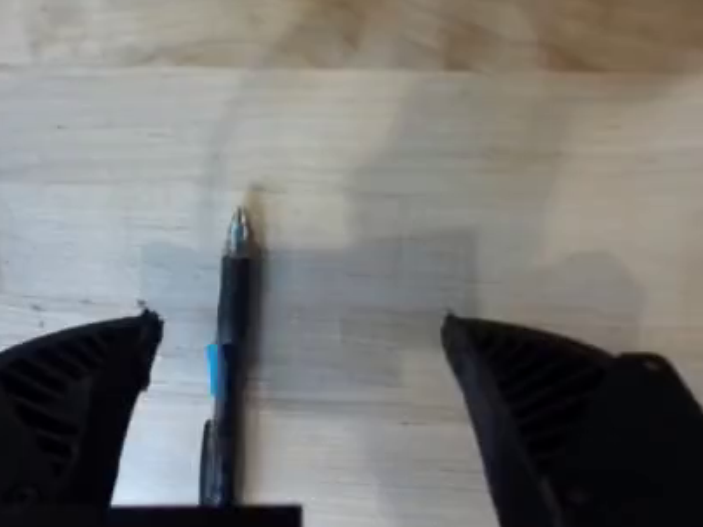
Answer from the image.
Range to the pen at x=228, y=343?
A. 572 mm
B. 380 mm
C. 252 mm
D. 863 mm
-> C. 252 mm
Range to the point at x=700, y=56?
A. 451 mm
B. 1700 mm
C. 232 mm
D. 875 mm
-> C. 232 mm
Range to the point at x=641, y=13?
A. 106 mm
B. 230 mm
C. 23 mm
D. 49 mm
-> B. 230 mm
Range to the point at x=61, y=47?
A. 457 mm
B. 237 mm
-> B. 237 mm
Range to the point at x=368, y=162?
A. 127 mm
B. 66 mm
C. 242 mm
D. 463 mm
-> C. 242 mm
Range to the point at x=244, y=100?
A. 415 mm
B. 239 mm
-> B. 239 mm
